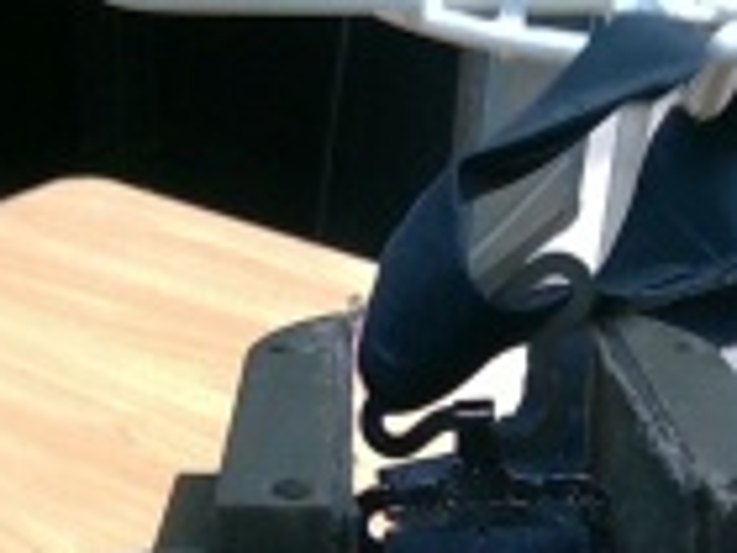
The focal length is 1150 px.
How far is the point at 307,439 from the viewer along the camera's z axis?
0.08 m

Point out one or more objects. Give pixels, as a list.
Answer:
- hook [576, 297]
- cloth [634, 213]

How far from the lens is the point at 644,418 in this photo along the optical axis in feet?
0.29

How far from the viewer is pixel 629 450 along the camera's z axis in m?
0.09

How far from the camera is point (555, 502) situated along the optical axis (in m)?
0.10

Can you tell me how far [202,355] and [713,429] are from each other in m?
0.41

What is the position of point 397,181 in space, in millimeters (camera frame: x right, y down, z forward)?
(40, -127, 1581)

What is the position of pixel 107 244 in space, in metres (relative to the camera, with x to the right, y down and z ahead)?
(-0.130, -0.015, 0.574)

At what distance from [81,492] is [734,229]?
31.9 cm

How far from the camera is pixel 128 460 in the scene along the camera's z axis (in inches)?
16.13

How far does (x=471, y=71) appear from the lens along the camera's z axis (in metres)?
1.57

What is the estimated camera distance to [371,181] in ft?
5.09

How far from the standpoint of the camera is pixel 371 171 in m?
1.54

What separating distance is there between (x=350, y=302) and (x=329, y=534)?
457mm
